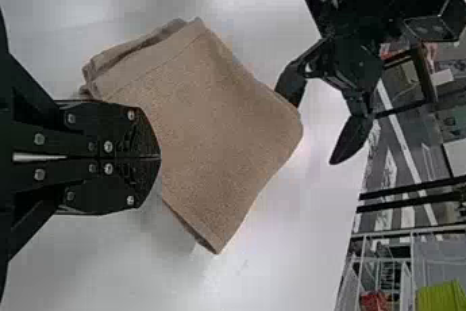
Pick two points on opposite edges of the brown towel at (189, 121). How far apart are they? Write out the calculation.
Actual span ≈ 19.6 cm
Endpoints: (112, 49), (261, 188)
Span in the image = √((261 - 112)² + (188 - 49)²) = 204 px
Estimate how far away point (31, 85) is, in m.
0.12
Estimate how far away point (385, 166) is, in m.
4.17
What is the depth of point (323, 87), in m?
0.68
